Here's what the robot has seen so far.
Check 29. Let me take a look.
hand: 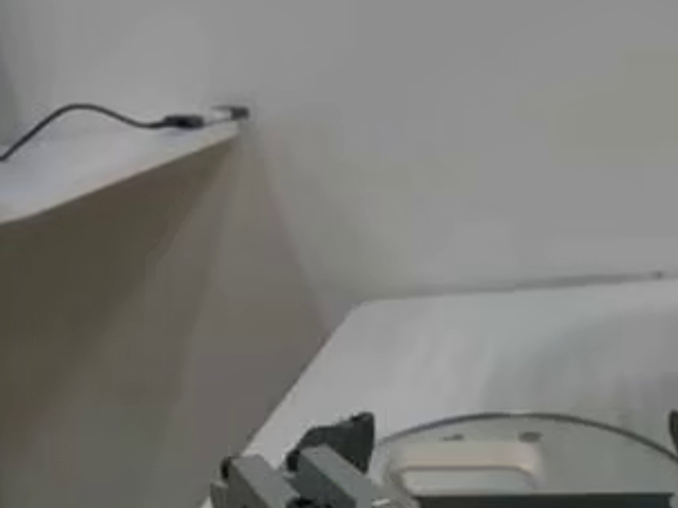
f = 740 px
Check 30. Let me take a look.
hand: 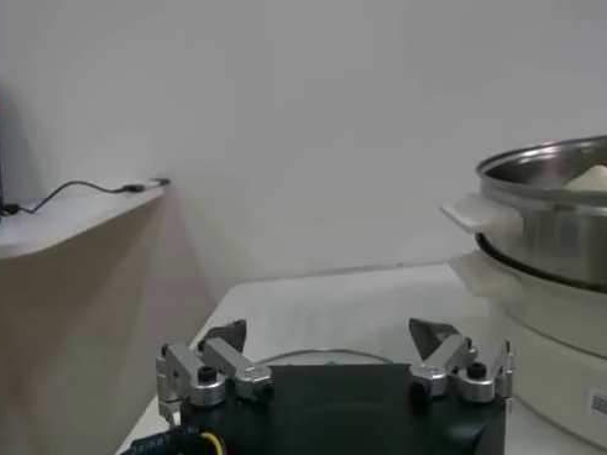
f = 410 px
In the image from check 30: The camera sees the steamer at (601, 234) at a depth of 27.2 centimetres.
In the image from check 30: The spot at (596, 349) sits 30.1 centimetres from the camera.
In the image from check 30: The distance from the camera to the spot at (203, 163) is 75.3 centimetres.
